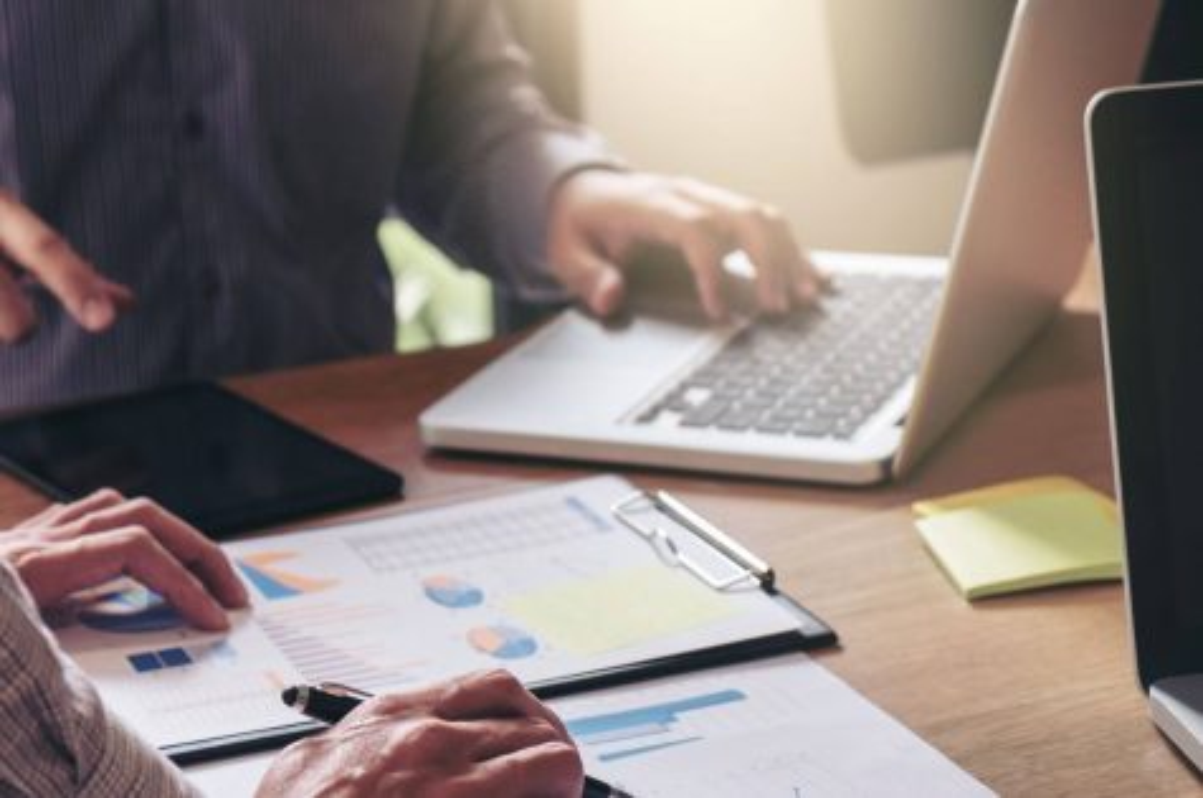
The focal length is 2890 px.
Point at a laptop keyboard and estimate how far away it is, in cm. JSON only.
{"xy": [811, 363], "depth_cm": 134.7}
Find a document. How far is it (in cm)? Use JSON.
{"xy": [411, 614], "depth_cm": 110.5}
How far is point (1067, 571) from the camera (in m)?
1.126
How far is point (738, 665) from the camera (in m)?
1.063
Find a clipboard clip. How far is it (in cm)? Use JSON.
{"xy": [695, 528], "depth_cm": 117.0}
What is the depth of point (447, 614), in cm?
110.6
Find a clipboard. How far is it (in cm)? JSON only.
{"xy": [571, 675], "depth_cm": 105.0}
